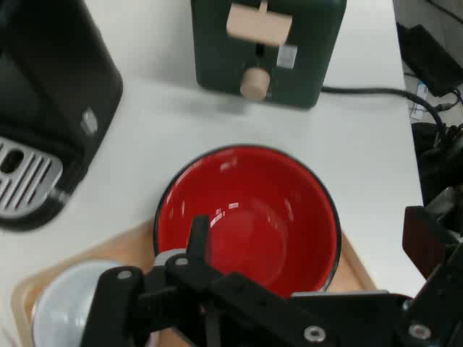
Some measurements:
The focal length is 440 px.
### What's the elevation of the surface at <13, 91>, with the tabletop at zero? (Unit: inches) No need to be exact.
4 inches

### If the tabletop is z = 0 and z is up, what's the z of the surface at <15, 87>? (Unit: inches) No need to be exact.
5 inches

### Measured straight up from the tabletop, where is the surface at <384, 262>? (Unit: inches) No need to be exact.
0 inches

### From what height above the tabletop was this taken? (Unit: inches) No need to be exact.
16 inches

